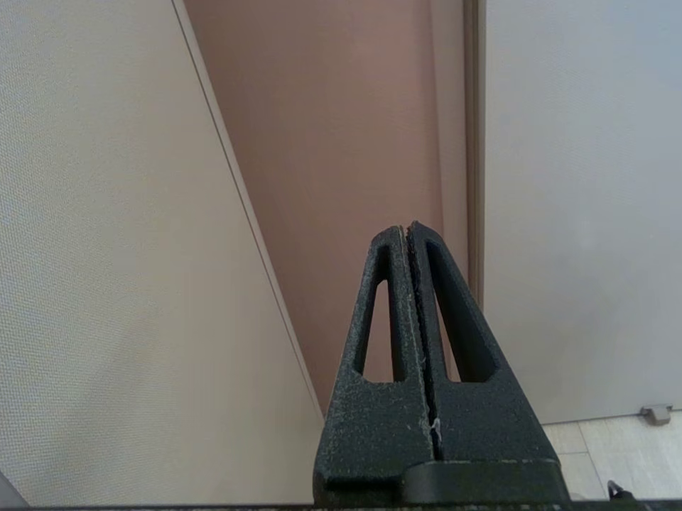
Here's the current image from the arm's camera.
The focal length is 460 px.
Ranking the surface at (50,40) and the surface at (594,328) by distance from the camera, which comes out farther?
Answer:
The surface at (594,328).
Ranking the surface at (301,145) and the surface at (118,354) by distance from the camera, which comes out farther?
Answer:
The surface at (301,145).
Ranking the surface at (111,385) and the surface at (422,113) by distance from the camera, which comes out farther?
Answer:
The surface at (422,113).
At what distance from the camera does the surface at (45,284) appear?
Answer:
22.9 centimeters.
If I drew a straight line from the surface at (301,145) to the surface at (594,328), how long would it be?
Answer:
52.3 centimeters.
If you measured straight from the surface at (50,40) to the surface at (422,113) with a ruler, what would you get?
Answer:
40.6 centimeters.
